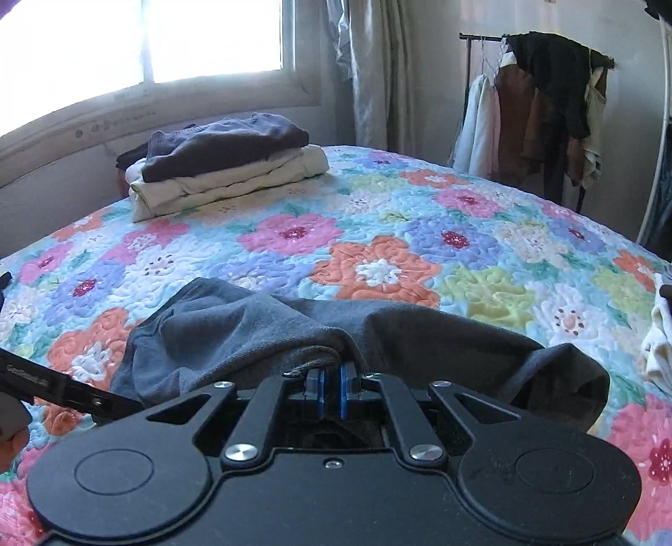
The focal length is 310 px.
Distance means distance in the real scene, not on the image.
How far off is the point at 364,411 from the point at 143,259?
1.602 ft

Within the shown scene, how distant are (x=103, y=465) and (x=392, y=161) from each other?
99.3cm

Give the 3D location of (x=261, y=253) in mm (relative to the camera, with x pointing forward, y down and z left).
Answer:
(434, -52, 102)

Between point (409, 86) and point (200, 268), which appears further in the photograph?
point (409, 86)

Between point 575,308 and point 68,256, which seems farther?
point 68,256

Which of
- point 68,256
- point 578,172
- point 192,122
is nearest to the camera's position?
point 68,256

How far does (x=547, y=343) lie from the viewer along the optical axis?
0.280 metres

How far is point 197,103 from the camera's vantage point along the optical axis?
3.441ft

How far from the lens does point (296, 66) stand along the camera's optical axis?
1.260m

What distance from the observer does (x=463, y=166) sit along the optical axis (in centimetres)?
107.7

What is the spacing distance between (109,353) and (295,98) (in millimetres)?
1471

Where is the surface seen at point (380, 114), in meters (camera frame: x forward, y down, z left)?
(1.310, -0.836, -0.225)

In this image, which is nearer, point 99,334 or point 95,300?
point 99,334

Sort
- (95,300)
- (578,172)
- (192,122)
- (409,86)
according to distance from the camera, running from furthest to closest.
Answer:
(409,86) > (192,122) > (578,172) > (95,300)

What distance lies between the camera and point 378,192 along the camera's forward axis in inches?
25.85

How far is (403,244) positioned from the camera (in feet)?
1.472

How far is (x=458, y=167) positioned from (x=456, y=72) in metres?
0.629

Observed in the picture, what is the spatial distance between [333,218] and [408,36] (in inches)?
56.18

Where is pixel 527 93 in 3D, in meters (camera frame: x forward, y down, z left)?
(0.784, -0.700, -0.691)

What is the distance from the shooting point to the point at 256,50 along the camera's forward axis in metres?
1.142

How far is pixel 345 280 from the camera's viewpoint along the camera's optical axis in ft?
1.226

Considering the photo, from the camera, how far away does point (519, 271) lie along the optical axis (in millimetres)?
393

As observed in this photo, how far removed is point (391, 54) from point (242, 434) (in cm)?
168.1
